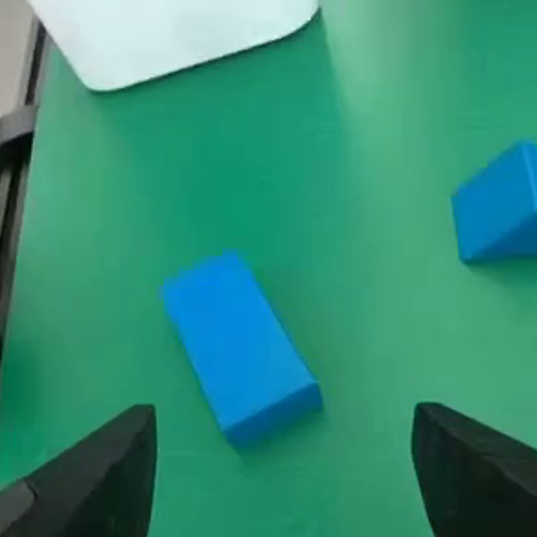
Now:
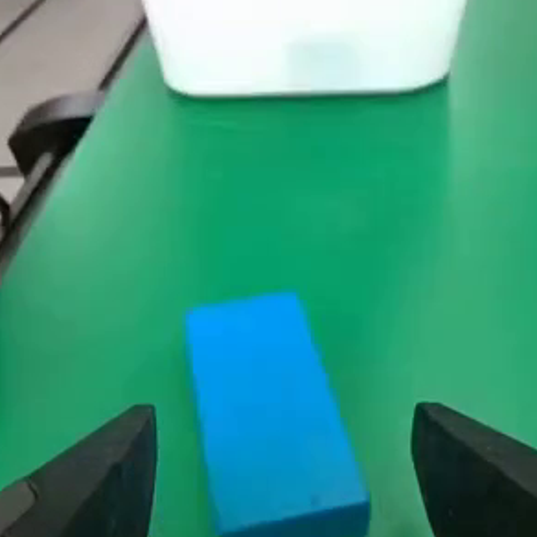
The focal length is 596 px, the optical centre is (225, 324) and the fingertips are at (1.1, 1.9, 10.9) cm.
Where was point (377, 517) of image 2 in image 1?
[327, 393]
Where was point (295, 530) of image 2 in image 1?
[272, 415]
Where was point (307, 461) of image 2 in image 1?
[270, 367]
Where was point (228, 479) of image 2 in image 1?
[220, 396]
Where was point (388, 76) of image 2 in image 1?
[270, 27]
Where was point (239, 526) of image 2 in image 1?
[234, 423]
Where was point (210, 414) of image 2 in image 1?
[197, 359]
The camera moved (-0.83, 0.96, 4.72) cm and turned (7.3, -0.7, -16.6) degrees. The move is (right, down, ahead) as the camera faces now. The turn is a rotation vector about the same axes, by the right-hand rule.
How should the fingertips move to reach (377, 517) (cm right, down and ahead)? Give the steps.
In image 1: (327, 393)
Lens distortion: small
Corrected for the turn = (327, 393) rotated by (-7.3, 0.7, 16.6) degrees = (301, 499)
Disparity in x = 301 − 377 = -76 px
Pixels from centre = 301 − 225 = 76 px
Depth = (focal length × move right − pixels from centre × move ahead) ÷ disparity = (596 × (-0.83) − 76 × 4.72) ÷ (-76) = (-494.68 − 358.72) ÷ (-76) = -853.4 ÷ (-76) = 11.2 cm
Right of the camera = (x − centre x) × depth ÷ focal length = (377 − 225) × 11.2 ÷ 596 = 2.9 cm
Down from the camera = (y − centre y) × depth ÷ focal length = (517 − 324) × 11.2 ÷ 596 = 3.6 cm
From the fingertips = (right, down, depth) − fingertips = (2.9, 3.6, 11.2) − (1.1, 1.9, 10.9) = (1.8, 1.7, 0.3) cm
Is that point where the fingertips would close? maybe
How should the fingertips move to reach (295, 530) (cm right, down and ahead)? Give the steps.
In image 1: (272, 415)
Lens distortion: small
Corrected for the turn = (272, 415) rotated by (-7.3, 0.7, 16.6) degrees = (241, 505)
Disparity in x = 241 − 295 = -54 px
Pixels from centre = 241 − 225 = 16 px
Depth = (focal length × move right − pixels from centre × move ahead) ÷ disparity = (596 × (-0.83) − 16 × 4.72) ÷ (-54) = (-494.68 − 75.52) ÷ (-54) = -570.2 ÷ (-54) = 10.6 cm
Right of the camera = (x − centre x) × depth ÷ focal length = (295 − 225) × 10.6 ÷ 596 = 1.2 cm
Down from the camera = (y − centre y) × depth ÷ focal length = (530 − 324) × 10.6 ÷ 596 = 3.7 cm
From the fingertips = (right, down, depth) − fingertips = (1.2, 3.7, 10.6) − (1.1, 1.9, 10.9) = (0.1, 1.8, -0.3) cm
Is that point where the fingertips would close? maybe
